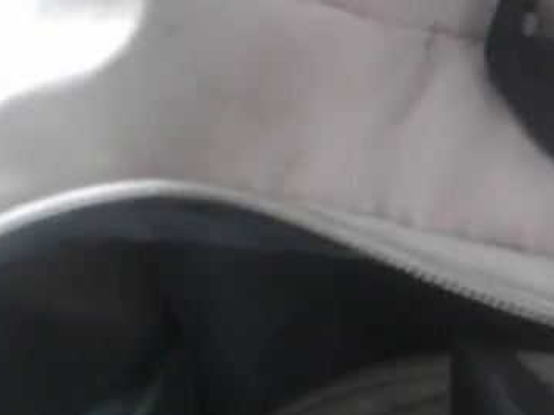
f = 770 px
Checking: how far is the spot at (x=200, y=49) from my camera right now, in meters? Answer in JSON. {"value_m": 0.112}
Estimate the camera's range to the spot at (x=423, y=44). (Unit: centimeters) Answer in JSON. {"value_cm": 11.2}
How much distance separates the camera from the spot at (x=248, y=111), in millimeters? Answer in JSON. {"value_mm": 111}
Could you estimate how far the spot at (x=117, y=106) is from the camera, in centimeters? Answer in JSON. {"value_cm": 11.1}
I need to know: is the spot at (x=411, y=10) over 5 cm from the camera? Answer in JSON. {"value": true}
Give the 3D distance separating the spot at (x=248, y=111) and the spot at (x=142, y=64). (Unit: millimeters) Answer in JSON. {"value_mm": 17}
